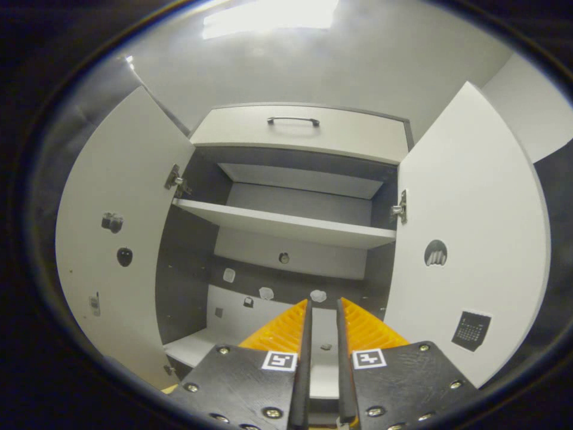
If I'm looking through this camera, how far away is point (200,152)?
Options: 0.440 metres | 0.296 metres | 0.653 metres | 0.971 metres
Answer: 0.440 metres
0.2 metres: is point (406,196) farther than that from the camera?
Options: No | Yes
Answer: Yes
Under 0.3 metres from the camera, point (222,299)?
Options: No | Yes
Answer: No
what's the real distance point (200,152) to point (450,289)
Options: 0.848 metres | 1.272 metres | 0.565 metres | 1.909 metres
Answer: 0.565 metres
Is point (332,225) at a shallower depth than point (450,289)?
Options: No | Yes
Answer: No
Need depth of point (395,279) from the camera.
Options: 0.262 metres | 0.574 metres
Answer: 0.262 metres
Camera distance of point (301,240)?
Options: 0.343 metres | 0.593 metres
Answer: 0.593 metres
